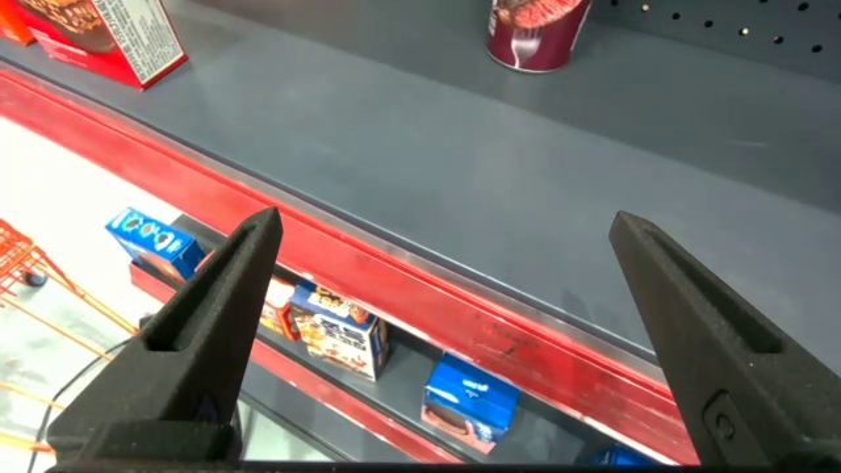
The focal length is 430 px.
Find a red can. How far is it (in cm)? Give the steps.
Location: (535, 25)
Edges: (489, 36), (577, 36)
Size in pixels = 577 - 489 = 88 px
Real size ≈ 7.0 cm
Depth = focal length * real size / size in pixels = 430 * 7.0 / 88 = 34.2 cm
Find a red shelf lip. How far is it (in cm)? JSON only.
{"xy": [576, 372], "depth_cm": 24.2}
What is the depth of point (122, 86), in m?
0.33
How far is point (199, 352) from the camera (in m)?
0.08
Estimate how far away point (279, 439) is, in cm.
91.3
